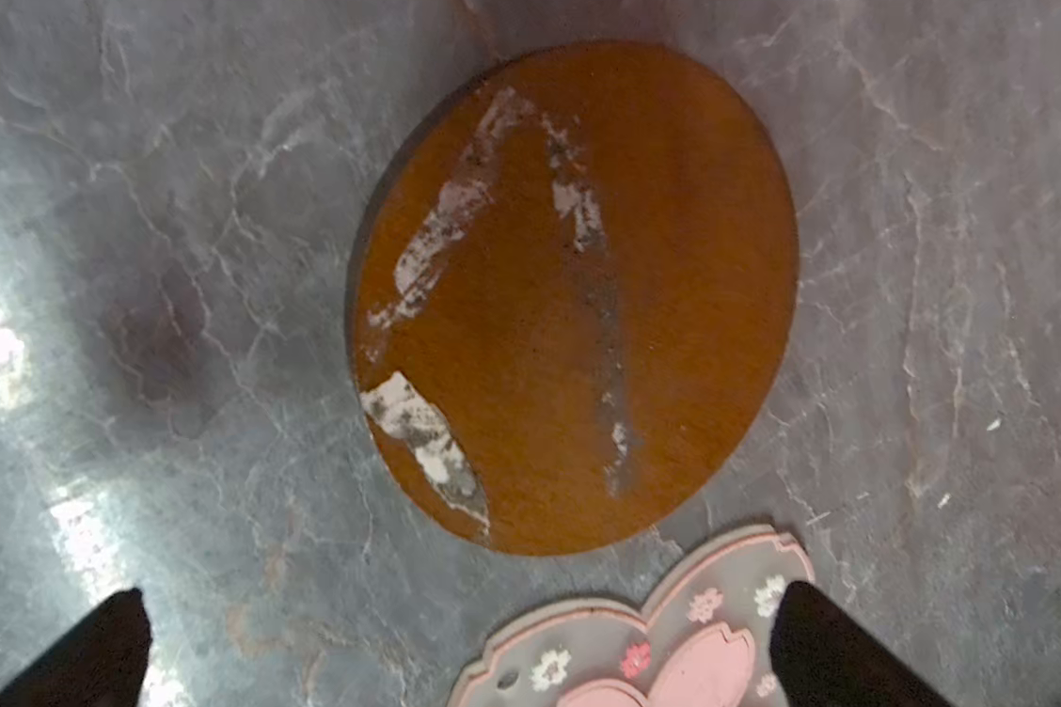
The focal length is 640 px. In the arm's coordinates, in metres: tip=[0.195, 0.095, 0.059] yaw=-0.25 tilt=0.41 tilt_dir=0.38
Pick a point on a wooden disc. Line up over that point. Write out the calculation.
Wooden disc: at (572, 296)
Going straight down, the gripper lands at: (390, 480)
Gap right in the picture: about 0.040 m
Gap up in the picture: about 0.033 m
Picture right, in the arm's axes = (cos(yaw), sin(yaw)) = (cos(-0.25), sin(-0.25)) = (0.969, -0.247)
Picture up, in the arm's axes = (-sin(yaw), cos(yaw)) = (0.247, 0.969)
Move = gap right * picture right + gap up * picture up = 0.040 * (0.969, -0.247) + 0.033 * (0.247, 0.969) = (0.047, 0.022) m
Goal = tip + move = (0.195, 0.095) + (0.047, 0.022) = (0.242, 0.117) m
Length of the move = sqrt(0.047^2 + 0.022^2) = 0.052 m
Lined up before the move (within 0.02 m)? 0.052 >= 0.02, so no
